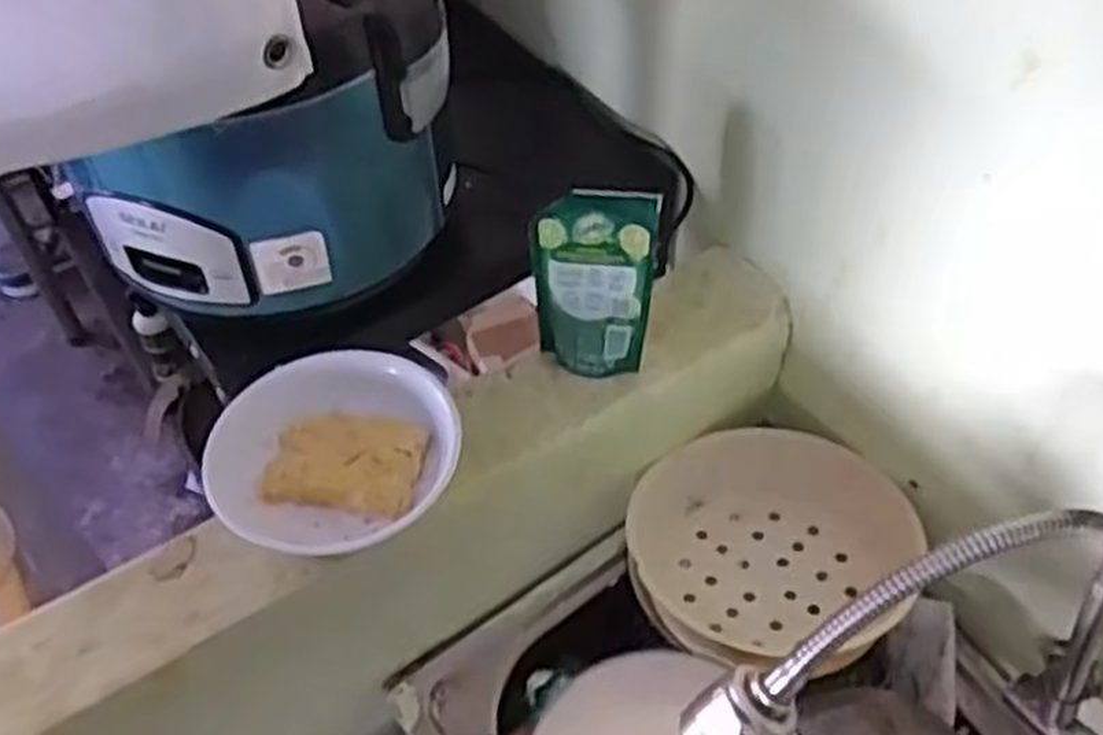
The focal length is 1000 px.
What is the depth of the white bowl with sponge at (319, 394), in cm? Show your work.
Endpoints: (202, 452), (461, 452)
Real span ~ 16.6 cm
Span in pixels = 461 - 202 = 259 px
Depth = focal length * real span / span in pixels = 1000 * 16.6 / 259 = 64.1 cm
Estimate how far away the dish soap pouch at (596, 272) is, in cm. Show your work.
Endpoints: (596, 190), (596, 378)
Real span ~ 13.2 cm
Span in pixels = 378 - 190 = 188 px
Depth = focal length * real span / span in pixels = 1000 * 13.2 / 188 = 70.2 cm
